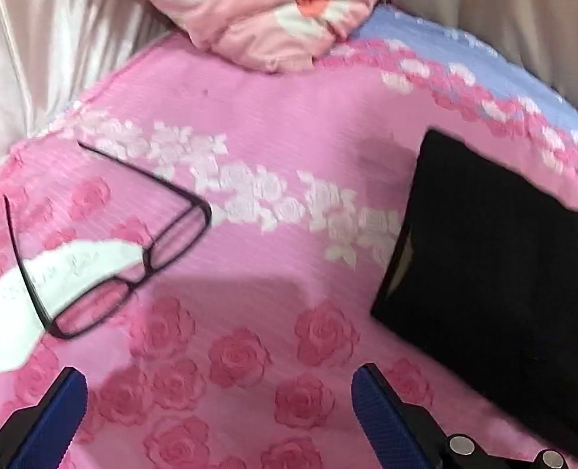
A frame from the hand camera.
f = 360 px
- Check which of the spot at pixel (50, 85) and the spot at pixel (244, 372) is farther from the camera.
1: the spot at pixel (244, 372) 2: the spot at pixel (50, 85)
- 2
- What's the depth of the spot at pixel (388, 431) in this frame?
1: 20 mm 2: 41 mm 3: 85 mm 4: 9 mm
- 3
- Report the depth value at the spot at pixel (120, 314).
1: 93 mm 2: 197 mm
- 2
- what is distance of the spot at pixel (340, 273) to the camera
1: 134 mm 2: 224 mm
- 2
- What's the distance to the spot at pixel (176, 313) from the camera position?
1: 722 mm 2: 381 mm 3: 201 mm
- 3
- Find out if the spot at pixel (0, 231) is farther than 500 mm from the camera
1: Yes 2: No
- 2
